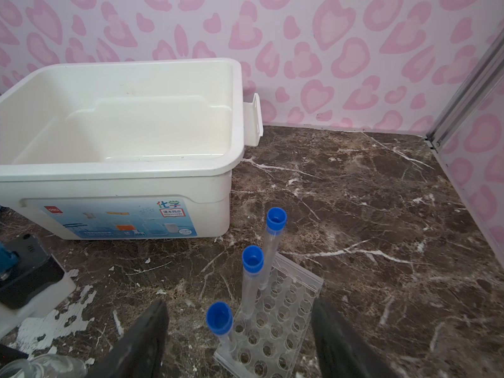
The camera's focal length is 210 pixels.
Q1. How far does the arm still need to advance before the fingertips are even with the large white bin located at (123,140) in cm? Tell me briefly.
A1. 36.2 centimetres ahead.

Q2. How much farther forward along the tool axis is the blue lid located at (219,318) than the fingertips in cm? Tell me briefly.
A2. 2.0 centimetres ahead.

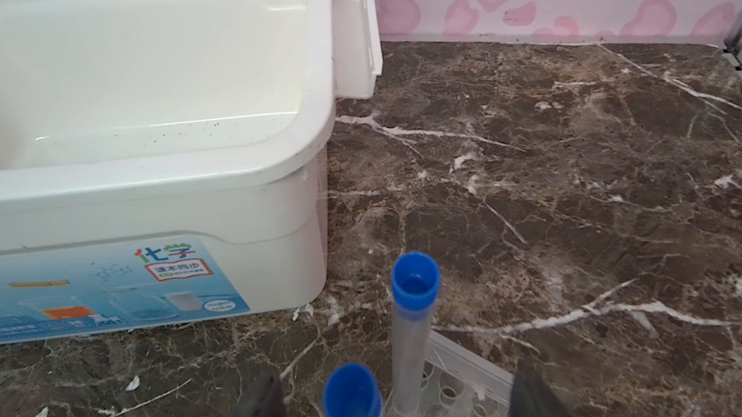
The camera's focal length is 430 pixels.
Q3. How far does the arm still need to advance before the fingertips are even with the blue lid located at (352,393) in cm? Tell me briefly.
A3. 1.7 centimetres ahead.

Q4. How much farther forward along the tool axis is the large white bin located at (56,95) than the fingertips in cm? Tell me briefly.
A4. 29.5 centimetres ahead.

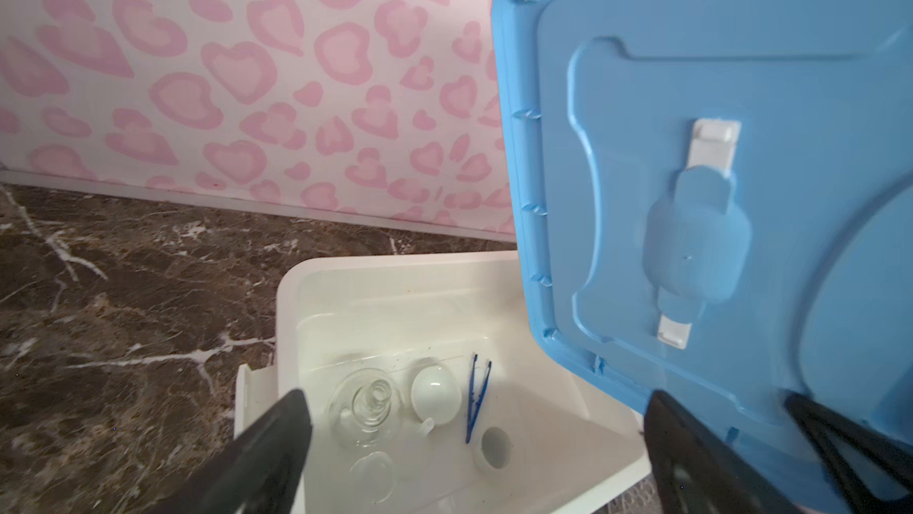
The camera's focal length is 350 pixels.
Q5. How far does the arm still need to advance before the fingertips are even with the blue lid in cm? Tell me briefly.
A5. 10.7 centimetres ahead.

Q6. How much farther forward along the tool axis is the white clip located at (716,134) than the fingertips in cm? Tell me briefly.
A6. 11.3 centimetres ahead.

